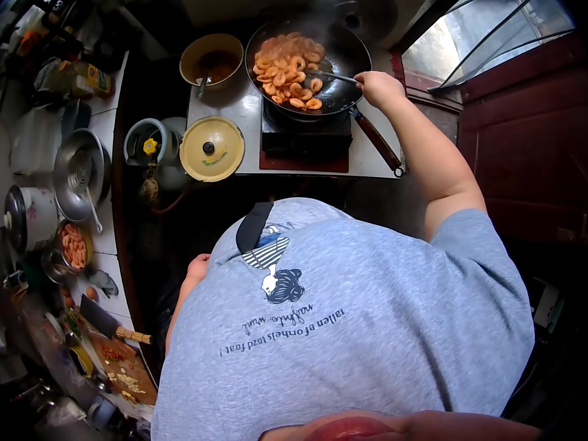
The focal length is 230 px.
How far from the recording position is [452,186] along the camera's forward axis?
28.4 centimetres

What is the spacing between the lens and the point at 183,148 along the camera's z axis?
712 millimetres

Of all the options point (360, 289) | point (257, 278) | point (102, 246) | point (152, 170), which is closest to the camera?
point (360, 289)

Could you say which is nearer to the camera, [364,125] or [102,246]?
[364,125]

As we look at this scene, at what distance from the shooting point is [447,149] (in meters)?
0.290

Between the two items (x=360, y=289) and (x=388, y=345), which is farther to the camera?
(x=360, y=289)

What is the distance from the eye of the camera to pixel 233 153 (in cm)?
73.0

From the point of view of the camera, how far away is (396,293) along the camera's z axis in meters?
0.169

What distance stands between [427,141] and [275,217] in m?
0.279

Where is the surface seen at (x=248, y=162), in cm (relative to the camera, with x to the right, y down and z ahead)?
(-15.5, -19.7, 74.0)

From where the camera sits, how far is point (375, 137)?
51.8cm

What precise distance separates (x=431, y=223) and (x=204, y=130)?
72.4 cm

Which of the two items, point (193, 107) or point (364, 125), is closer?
point (364, 125)

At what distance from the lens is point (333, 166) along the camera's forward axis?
2.467ft

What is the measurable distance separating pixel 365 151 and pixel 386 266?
0.669 meters

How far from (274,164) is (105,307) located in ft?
2.828

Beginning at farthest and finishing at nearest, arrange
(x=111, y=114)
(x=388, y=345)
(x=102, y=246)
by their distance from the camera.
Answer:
(x=102, y=246)
(x=111, y=114)
(x=388, y=345)

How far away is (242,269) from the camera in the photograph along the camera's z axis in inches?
9.49

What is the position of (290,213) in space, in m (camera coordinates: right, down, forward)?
(-0.006, -0.011, 0.351)

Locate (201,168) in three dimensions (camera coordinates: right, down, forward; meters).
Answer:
(-0.323, -0.178, 0.726)

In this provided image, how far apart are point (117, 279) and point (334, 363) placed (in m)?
0.793

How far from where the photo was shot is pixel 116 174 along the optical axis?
565 millimetres

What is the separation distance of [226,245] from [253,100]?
58.9 cm
